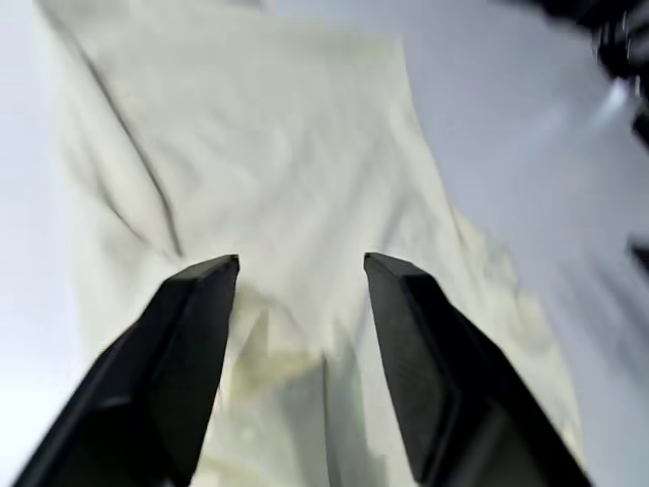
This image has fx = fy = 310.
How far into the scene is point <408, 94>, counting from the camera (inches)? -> Its depth is about 13.9 inches.
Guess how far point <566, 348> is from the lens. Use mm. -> 277 millimetres or so.
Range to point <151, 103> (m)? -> Maybe 0.220 metres.
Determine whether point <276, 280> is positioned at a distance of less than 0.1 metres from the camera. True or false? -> False.
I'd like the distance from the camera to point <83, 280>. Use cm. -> 15.8 centimetres from the camera.
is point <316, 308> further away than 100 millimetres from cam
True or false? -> True.
